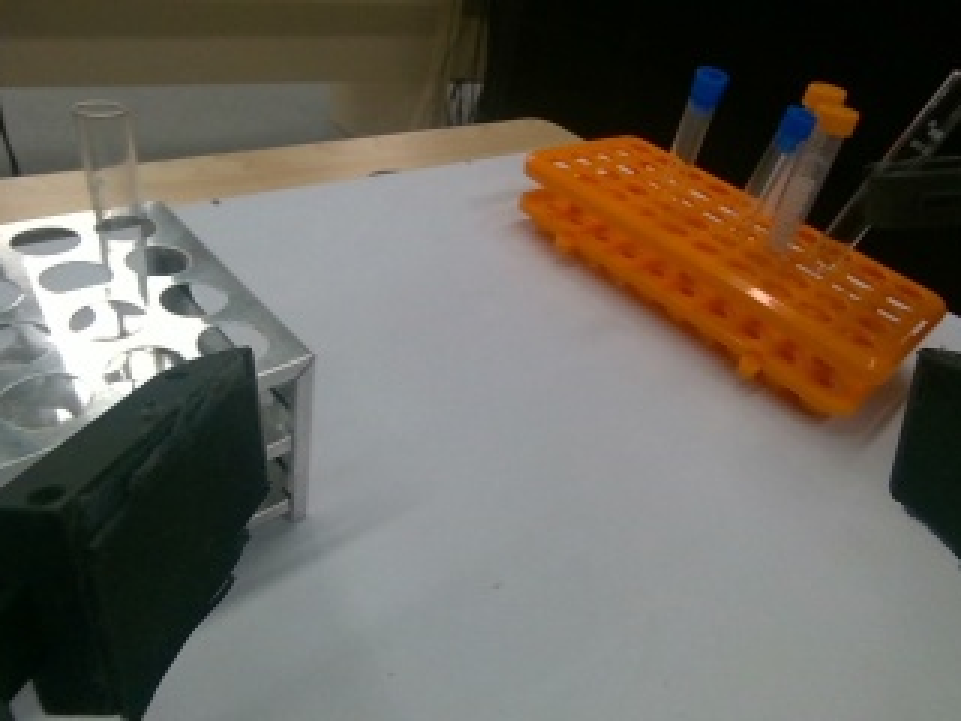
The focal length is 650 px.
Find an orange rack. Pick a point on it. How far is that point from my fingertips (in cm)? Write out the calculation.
Where the fingertips would meet: pixel (567, 372), depth ≈ 11.2 cm
Orange rack: pixel (818, 319), depth ≈ 32.7 cm
Forward = object depth - fingertip depth = 32.7 - 11.2 = 21.5 cm
Right of the fingertips ≈ 14.5 cm
Down from the fingertips ≈ -2.2 cm
Straight-line distance = √(forward² + right² + down²) = √(21.5² + 14.5² + (-2.2)²) = 26.0 cm
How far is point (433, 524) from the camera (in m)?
0.240
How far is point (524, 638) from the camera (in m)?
0.214
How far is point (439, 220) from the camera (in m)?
0.424
